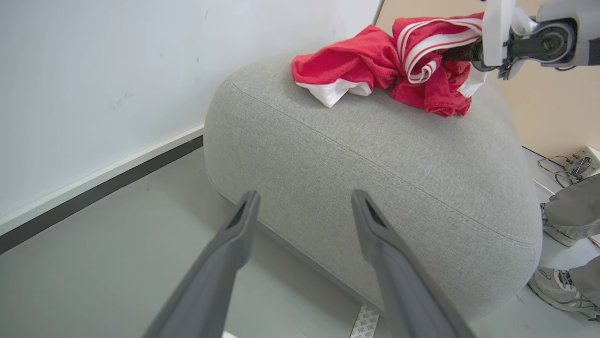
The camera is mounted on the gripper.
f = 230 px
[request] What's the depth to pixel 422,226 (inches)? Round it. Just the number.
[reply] 11
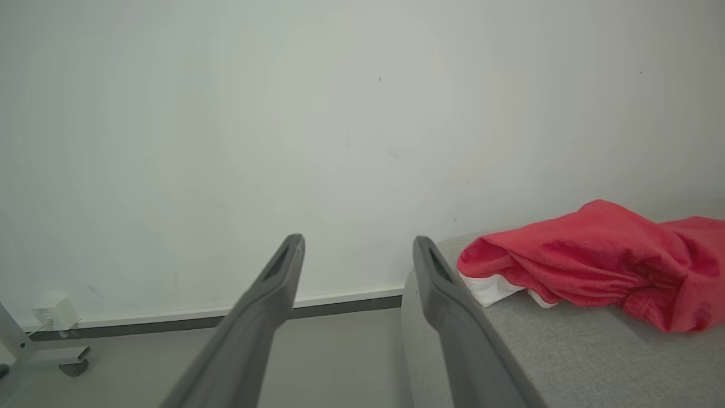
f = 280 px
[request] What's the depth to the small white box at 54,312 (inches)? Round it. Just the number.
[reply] 30
